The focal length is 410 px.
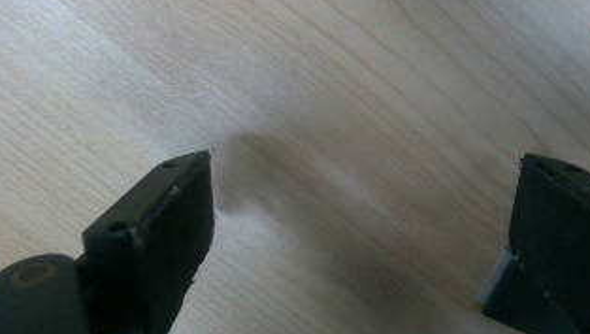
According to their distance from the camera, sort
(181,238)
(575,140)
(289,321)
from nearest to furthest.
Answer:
(181,238) → (575,140) → (289,321)

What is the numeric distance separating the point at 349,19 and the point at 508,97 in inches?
1.76

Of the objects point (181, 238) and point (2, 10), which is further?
point (2, 10)

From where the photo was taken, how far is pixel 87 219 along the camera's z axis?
123 millimetres

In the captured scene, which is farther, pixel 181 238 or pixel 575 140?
pixel 575 140

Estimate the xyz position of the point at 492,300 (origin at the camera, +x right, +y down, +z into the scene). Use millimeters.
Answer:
(56, 38, 112)

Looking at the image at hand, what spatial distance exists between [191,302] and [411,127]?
0.082m

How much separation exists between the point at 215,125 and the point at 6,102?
0.060 meters

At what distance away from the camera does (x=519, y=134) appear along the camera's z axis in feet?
0.335

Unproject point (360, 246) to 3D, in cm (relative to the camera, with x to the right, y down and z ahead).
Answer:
(1.9, 2.2, 11.4)

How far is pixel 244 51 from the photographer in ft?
0.351

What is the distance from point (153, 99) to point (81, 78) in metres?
0.021

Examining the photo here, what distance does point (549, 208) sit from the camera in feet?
0.244

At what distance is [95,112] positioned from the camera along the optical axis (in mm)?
116

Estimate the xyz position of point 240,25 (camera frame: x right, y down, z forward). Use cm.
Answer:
(-1.4, -3.6, 10.6)

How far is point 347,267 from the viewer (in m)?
0.116

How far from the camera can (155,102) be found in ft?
0.371

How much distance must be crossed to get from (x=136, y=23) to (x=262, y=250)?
7.0cm

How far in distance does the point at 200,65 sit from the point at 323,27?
3.4 cm

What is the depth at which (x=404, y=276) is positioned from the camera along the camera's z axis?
0.374 ft

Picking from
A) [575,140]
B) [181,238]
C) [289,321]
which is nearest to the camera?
[181,238]

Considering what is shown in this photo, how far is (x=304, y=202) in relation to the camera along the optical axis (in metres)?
0.113
